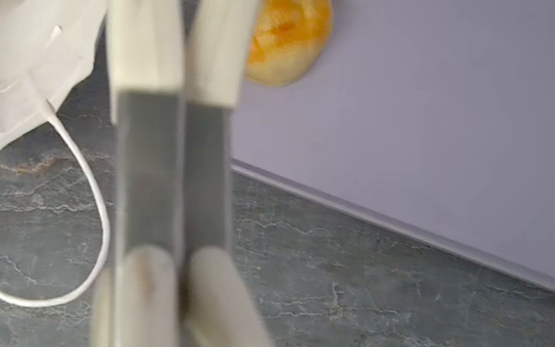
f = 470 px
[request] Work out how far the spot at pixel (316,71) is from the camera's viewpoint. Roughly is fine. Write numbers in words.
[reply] fourteen inches
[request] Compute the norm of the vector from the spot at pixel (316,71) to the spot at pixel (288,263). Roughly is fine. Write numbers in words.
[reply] five inches
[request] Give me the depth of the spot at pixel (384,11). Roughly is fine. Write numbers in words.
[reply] fifteen inches
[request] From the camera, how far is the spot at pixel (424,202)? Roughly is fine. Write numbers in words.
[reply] fourteen inches
